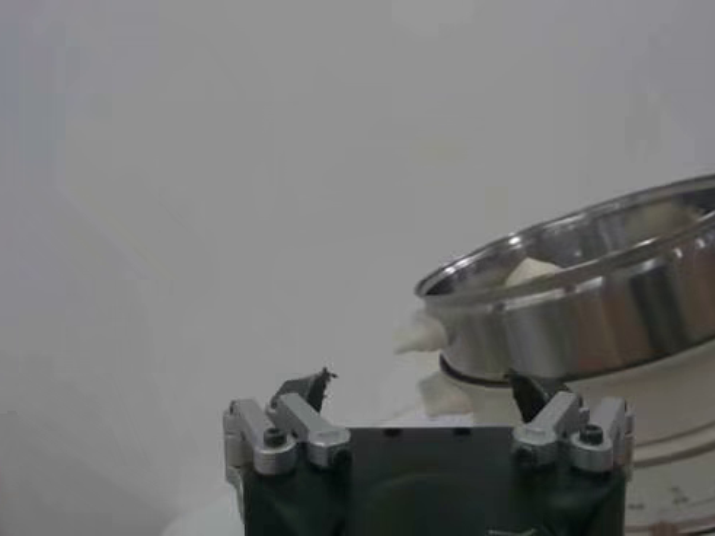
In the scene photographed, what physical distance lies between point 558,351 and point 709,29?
2.883 feet

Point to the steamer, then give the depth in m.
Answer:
(625, 300), 0.280 m

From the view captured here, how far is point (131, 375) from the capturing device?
0.669 metres

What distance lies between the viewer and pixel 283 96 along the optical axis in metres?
0.690

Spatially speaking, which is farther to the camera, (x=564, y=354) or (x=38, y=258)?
(x=38, y=258)

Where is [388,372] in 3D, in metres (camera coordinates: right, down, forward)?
(0.048, 0.160, 0.738)

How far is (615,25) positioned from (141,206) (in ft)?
2.659

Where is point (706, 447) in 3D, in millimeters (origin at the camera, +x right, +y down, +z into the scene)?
(214, 110, 275)

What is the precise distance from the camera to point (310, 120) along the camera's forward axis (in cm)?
70.0

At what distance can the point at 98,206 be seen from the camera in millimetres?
649

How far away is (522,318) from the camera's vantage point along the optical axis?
0.310 meters

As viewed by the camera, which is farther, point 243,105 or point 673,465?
point 243,105

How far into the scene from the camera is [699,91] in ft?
2.705

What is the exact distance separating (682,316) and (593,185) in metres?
0.581

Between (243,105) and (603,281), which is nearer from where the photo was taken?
(603,281)

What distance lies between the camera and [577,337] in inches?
11.51

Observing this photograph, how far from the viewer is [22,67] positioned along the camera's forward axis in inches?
24.64

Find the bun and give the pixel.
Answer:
(530,271)

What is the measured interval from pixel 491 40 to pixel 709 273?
1.968ft
